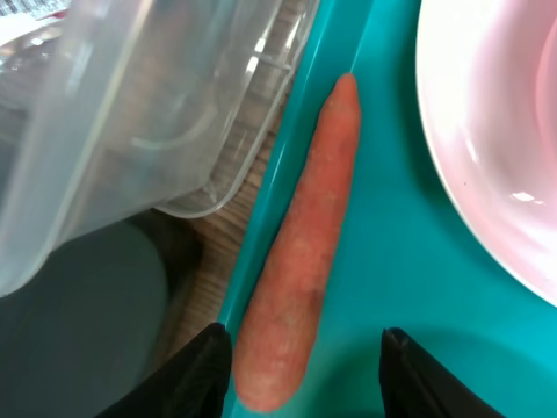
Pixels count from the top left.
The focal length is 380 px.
<question>Is the robot hand farther right than the teal tray located at (419,282)? Write 1 for yes and 0 for no.</question>
<answer>0</answer>
<question>Straight-line distance from the fingertips of the gripper to the carrot: greater than 2.2 centimetres? Write 1 for yes and 0 for no.</question>
<answer>1</answer>
